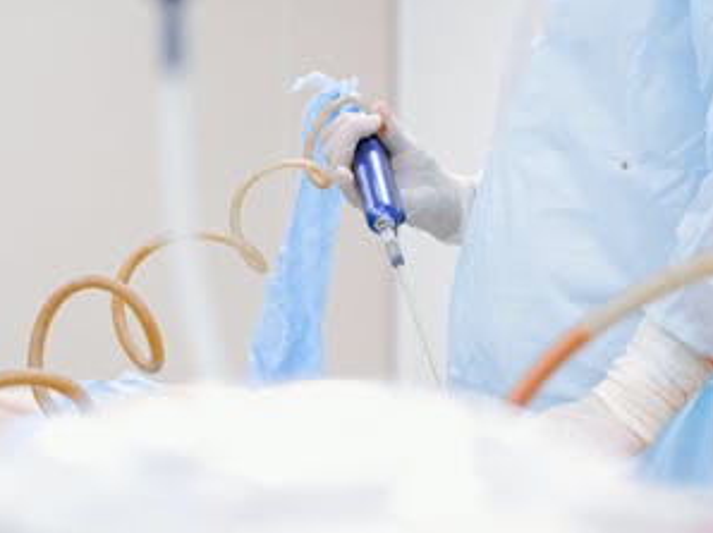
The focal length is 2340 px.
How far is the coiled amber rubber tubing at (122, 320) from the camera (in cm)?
225.4
